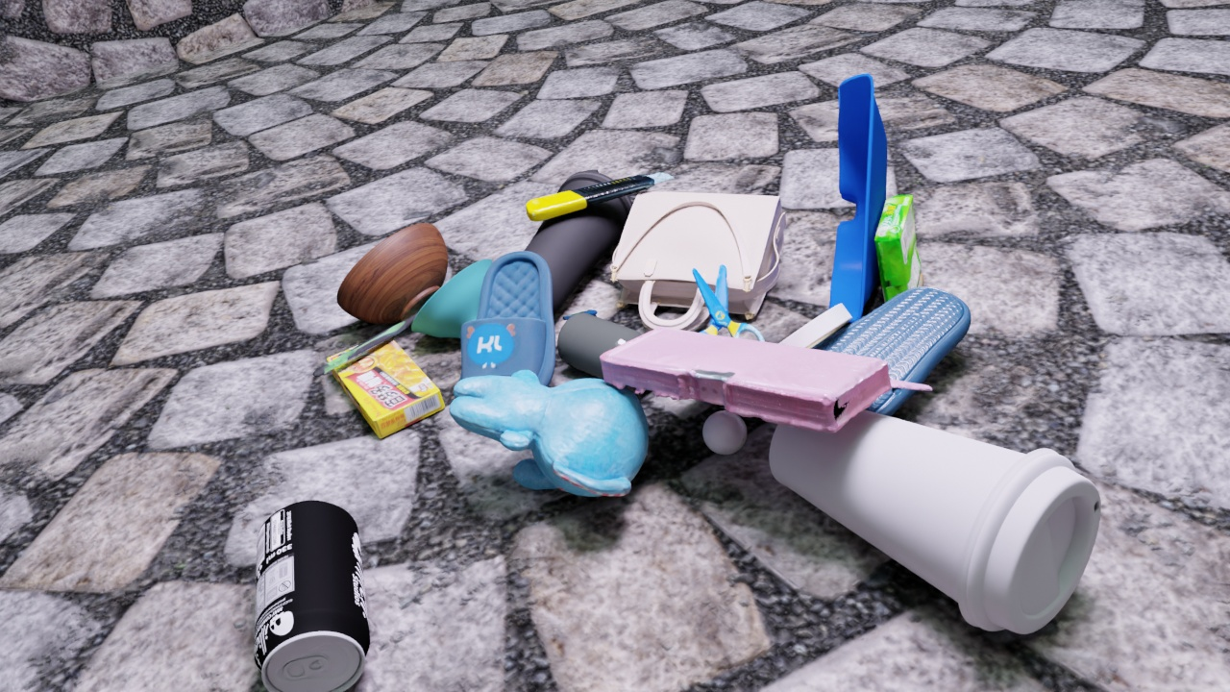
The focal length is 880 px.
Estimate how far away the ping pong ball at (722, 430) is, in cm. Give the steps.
Edge pixels: (702, 432), (747, 432)
True span across the view ≈ 4.1 cm
Span in pixels = 747 − 702 = 45 px
Distance from the camera = focal length × true span / span in pixels = 880 × 4.1 / 45 = 80.2 cm
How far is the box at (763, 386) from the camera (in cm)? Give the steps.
Edge pixels: (617, 345), (927, 389)
True span across the view ≈ 26.7 cm
Span in pixels = √((927 − 617)² + (389 − 345)²) = 313 px
Distance from the camera = focal length × true span / span in pixels = 880 × 26.7 / 313 = 75.1 cm
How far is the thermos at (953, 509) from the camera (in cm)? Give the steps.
Edge pixels: (778, 426), (1047, 624)
True span across the view ≈ 25.2 cm
Span in pixels = √((1047 − 778)² + (624 − 426)²) = 334 px
Distance from the camera = focal length × true span / span in pixels = 880 × 25.2 / 334 = 66.4 cm
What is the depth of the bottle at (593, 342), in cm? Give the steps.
Edge pixels: (557, 347), (640, 333)
True span across the view ≈ 8.8 cm
Span in pixels = √((640 − 557)² + (347 − 333)²) = 84 px
Distance from the camera = focal length × true span / span in pixels = 880 × 8.8 / 84 = 92.2 cm
